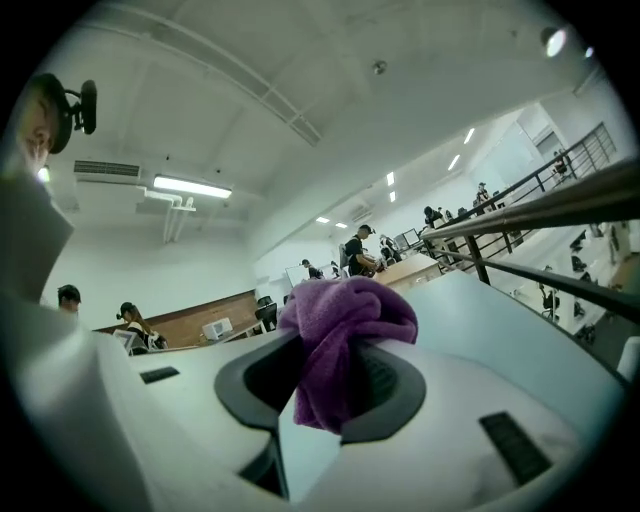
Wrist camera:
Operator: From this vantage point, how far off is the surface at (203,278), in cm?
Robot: 278.1 centimetres
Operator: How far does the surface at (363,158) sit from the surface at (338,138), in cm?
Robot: 65.7 centimetres
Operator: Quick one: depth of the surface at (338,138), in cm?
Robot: 241.4 centimetres
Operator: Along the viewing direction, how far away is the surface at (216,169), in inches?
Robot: 86.3 inches
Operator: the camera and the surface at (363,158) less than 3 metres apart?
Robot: yes
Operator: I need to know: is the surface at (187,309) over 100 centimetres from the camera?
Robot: yes
